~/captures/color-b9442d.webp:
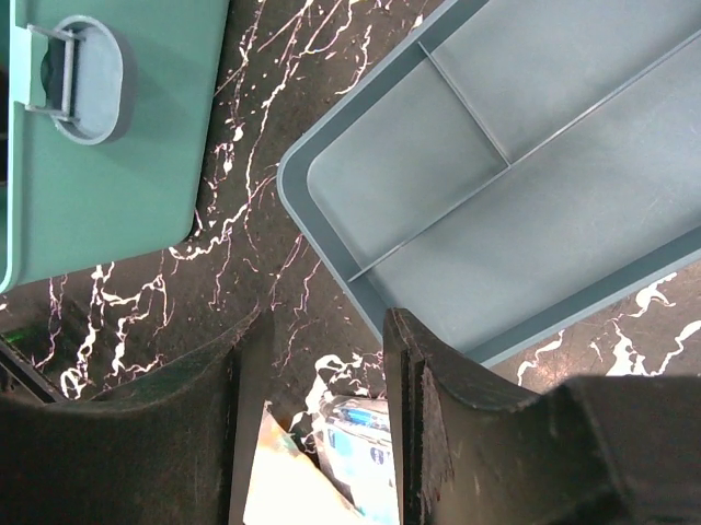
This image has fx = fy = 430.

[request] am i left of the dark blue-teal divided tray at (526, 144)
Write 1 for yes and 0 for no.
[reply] 1
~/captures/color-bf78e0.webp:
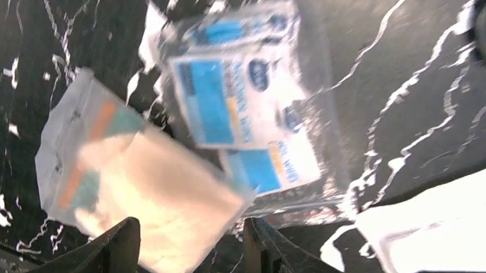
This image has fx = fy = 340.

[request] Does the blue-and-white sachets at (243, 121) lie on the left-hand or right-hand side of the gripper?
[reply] right
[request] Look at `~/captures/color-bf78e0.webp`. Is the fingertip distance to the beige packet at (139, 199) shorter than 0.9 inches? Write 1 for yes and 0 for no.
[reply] 0
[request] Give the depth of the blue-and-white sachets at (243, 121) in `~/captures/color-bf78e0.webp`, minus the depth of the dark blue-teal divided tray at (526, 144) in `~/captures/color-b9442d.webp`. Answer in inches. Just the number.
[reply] -2.0
